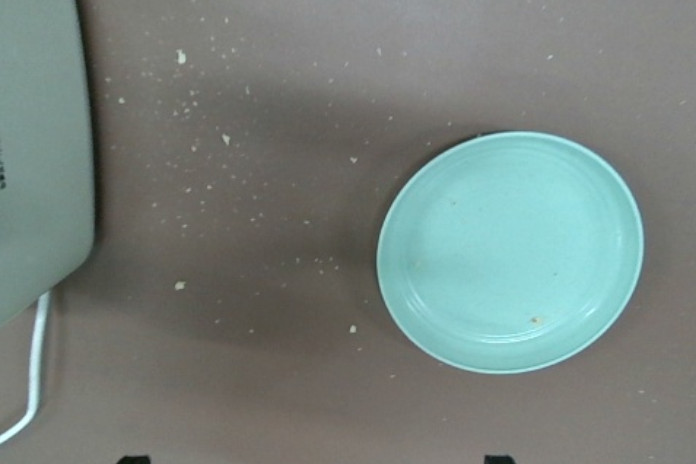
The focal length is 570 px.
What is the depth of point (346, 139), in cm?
42.5
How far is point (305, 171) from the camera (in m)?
0.44
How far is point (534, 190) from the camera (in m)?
0.42
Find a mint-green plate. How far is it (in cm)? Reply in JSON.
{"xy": [511, 251], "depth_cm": 44.6}
